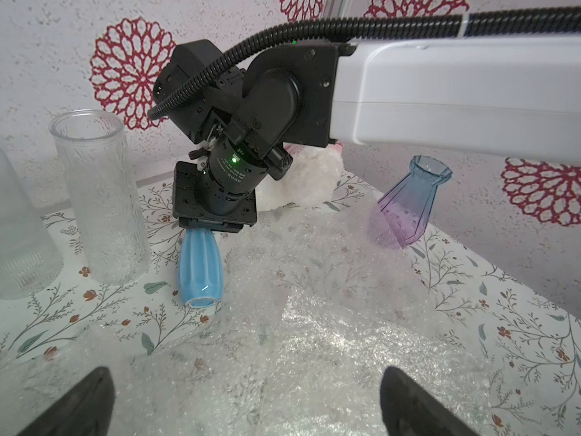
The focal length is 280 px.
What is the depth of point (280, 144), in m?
0.20
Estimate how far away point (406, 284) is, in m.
0.45
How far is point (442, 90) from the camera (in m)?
0.14
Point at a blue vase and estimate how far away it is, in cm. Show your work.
Position in the image: (199, 256)
Edge pixels: (178, 268), (222, 268)
Size in the image = 222 - 178 = 44 px
Actual size ~ 5.3 cm
Depth = focal length * actual size / size in the image = 280 * 5.3 / 44 = 33.7 cm
